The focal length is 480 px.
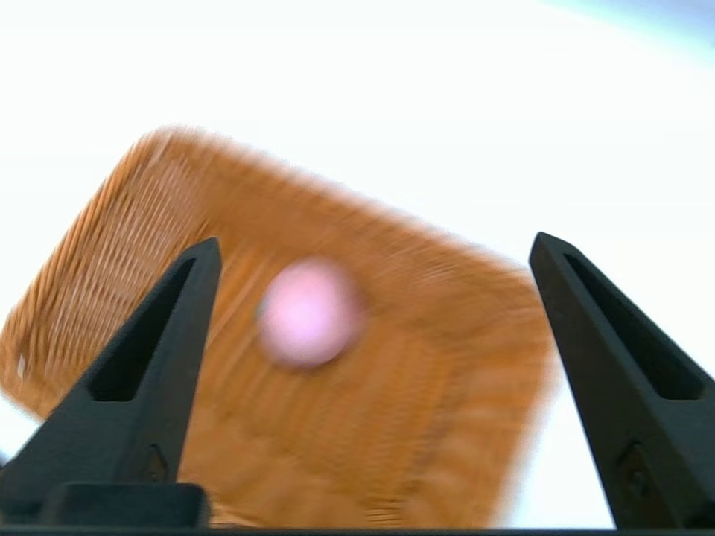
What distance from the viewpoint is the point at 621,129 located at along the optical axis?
449mm

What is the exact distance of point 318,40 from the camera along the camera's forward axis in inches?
20.10

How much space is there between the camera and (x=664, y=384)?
88mm

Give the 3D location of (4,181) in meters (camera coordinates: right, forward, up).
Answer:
(-0.348, 0.451, 0.086)

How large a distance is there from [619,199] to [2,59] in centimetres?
65.8

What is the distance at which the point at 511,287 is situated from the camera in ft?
1.036

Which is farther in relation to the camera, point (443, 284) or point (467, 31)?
point (467, 31)

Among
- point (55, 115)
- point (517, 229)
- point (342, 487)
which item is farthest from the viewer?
point (55, 115)

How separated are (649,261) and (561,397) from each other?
0.137m

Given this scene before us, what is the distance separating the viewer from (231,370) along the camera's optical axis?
0.367 meters

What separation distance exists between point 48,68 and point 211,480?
1.569ft

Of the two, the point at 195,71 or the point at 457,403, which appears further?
the point at 195,71

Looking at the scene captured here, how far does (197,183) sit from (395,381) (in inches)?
8.61

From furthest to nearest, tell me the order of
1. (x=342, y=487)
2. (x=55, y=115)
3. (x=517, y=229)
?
(x=55, y=115) → (x=517, y=229) → (x=342, y=487)

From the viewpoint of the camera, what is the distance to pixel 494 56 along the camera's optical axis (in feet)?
1.613

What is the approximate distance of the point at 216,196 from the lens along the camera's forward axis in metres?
0.379

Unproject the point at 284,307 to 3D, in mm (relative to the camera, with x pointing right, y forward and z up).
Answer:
(-56, 366, -30)

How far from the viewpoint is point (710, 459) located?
0.070 metres

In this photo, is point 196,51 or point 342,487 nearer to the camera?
point 342,487

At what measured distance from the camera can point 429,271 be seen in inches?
13.35

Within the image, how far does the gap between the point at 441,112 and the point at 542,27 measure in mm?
153

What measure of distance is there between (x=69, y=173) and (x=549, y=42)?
495 millimetres

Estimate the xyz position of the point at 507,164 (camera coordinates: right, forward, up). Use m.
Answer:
(0.133, 0.438, 0.093)
